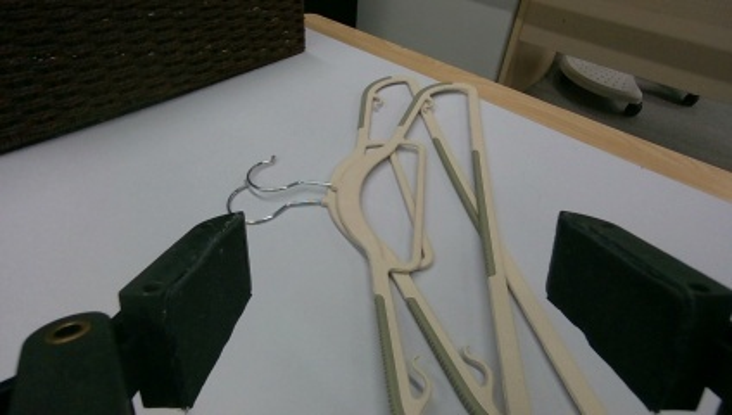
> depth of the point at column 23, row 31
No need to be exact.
I'd say 0.31 m.
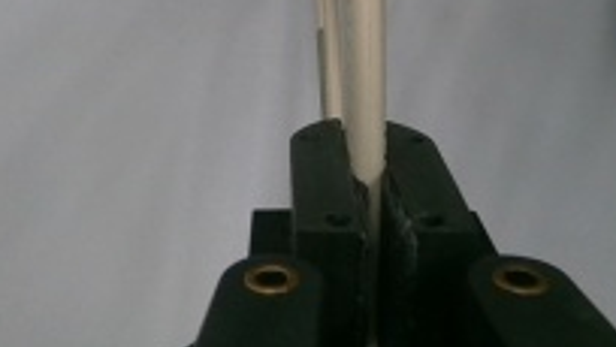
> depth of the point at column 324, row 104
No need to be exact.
I'd say 0.25 m.
